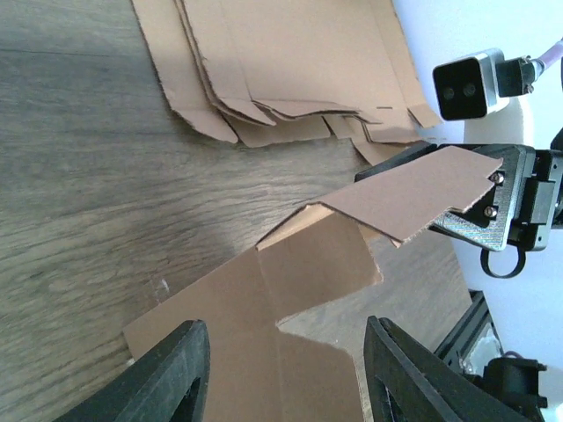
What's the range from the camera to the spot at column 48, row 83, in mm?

277 millimeters

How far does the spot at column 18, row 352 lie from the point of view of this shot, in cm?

22.5 centimeters

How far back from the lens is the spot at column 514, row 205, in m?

0.209 meters

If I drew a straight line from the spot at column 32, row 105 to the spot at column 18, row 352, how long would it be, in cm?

18.3 centimeters

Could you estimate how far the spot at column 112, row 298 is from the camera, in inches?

10.6 inches

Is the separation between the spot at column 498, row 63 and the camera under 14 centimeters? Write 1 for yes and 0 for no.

0

